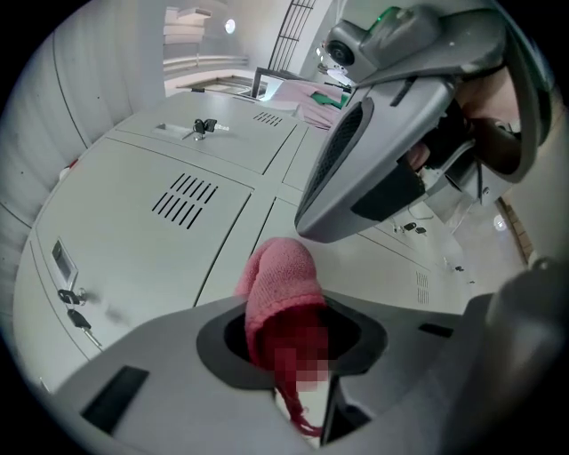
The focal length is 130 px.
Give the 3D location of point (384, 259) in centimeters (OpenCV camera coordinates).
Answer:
(16.1, 5.6, 18.6)

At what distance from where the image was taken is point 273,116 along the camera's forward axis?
0.30m

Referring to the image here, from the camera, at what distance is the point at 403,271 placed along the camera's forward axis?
0.19m

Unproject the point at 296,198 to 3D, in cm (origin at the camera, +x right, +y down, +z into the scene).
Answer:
(1.5, -3.8, 18.5)

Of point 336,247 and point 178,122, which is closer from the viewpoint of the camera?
point 336,247

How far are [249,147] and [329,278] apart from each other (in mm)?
233

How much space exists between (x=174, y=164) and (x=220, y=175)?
0.244 ft

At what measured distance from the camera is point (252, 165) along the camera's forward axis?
0.19 metres

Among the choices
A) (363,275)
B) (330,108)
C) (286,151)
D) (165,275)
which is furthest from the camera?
(330,108)

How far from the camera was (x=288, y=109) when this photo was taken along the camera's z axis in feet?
2.41

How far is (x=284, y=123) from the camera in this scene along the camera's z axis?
0.951 feet

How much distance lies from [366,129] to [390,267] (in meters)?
0.23

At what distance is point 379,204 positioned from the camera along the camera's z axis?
0.150 feet

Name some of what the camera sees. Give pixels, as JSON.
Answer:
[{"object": "pink cloth", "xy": [280, 285]}]

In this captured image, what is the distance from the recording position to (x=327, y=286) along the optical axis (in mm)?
139

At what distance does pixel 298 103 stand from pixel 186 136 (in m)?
0.92

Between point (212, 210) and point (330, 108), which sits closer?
point (212, 210)

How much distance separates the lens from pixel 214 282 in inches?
4.33
